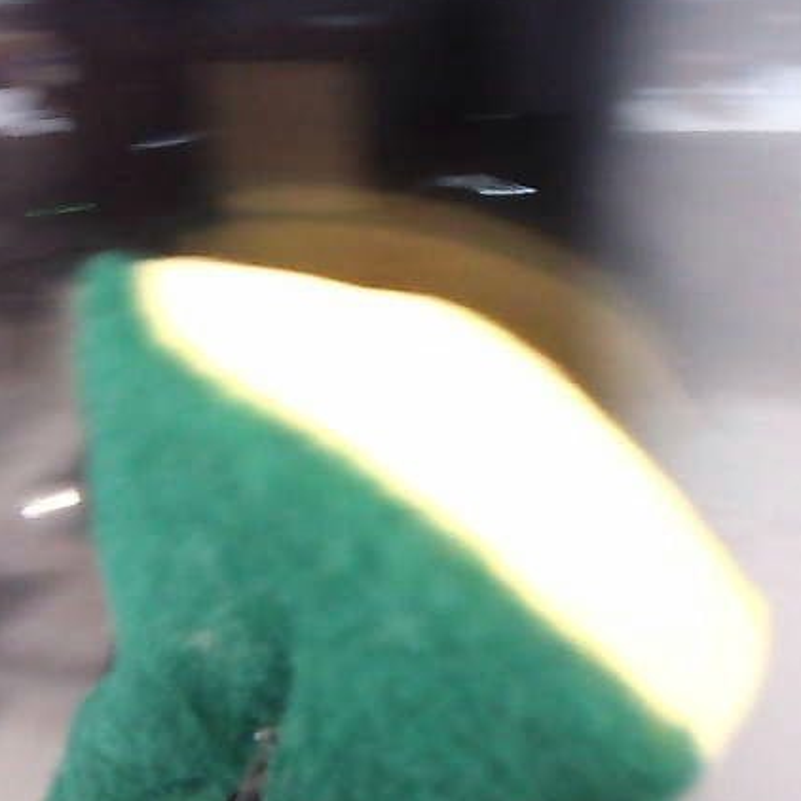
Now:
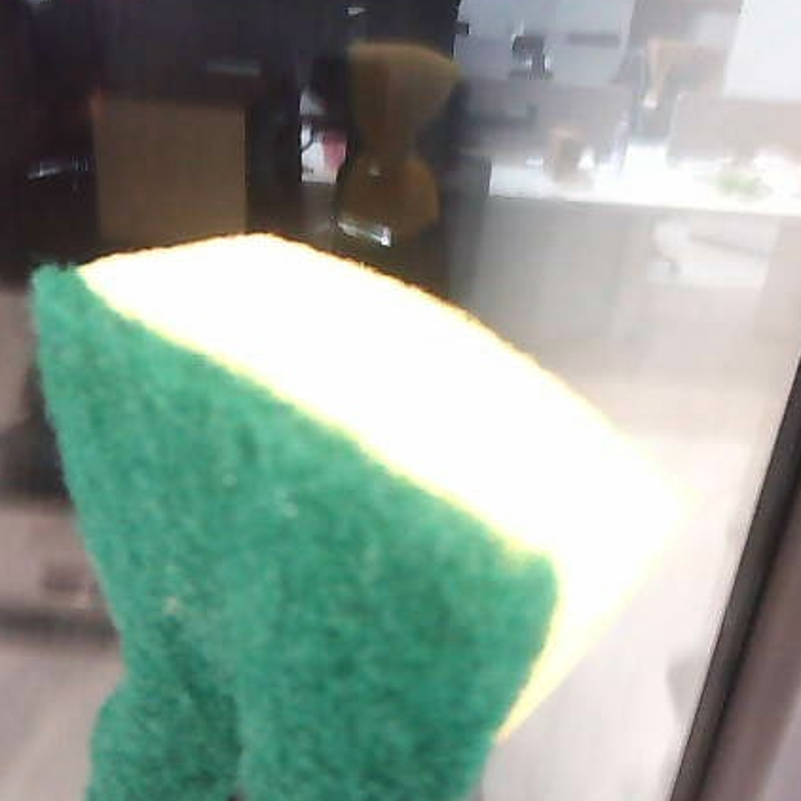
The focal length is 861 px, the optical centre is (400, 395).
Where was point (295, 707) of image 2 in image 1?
moved
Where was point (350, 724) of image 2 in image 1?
moved
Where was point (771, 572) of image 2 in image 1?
out of view
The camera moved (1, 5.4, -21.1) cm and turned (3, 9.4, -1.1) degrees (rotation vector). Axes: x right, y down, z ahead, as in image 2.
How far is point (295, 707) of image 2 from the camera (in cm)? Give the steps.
Same point in image 1: it moved, so can't triangulate
Depth by eye ≈ 8.3 cm
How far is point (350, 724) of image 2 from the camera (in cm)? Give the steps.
Same point in image 1: it moved, so can't triangulate
Depth by eye ≈ 8.1 cm
